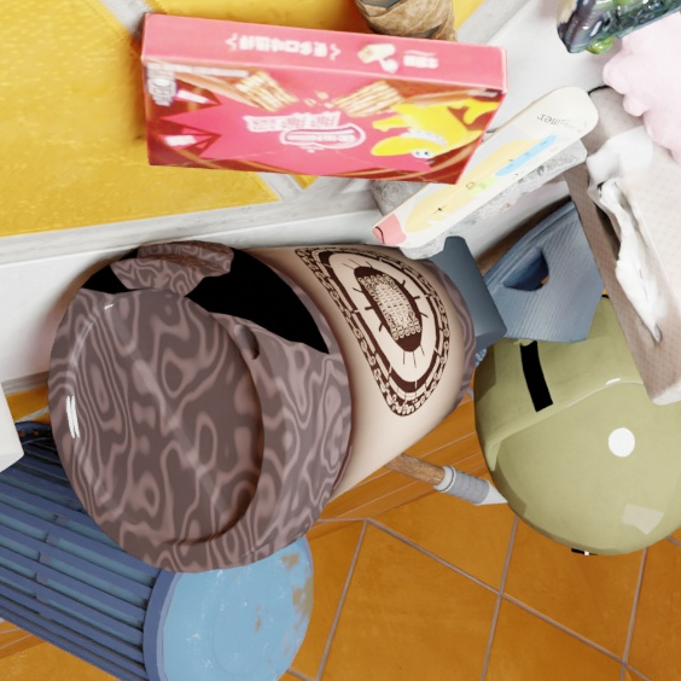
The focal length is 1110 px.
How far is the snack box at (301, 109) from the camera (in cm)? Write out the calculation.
Endpoints: (141, 88), (492, 120)
True size ≈ 13.9 cm
Size in the image = sqrt((492 - 141)^2 + (120 - 88)^2) = 352 px
Distance = focal length * true size / size in the image = 1110 * 13.9 / 352 = 43.8 cm
